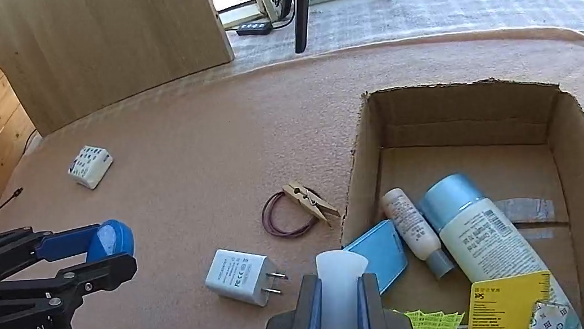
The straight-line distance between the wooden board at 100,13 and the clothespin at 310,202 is 0.489 metres.
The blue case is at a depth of 0.213 metres.
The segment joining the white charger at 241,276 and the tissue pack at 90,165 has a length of 0.318 metres.
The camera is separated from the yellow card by 0.176 metres.
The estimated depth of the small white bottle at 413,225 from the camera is 0.235 metres.
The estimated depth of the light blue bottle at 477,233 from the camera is 0.209 metres.
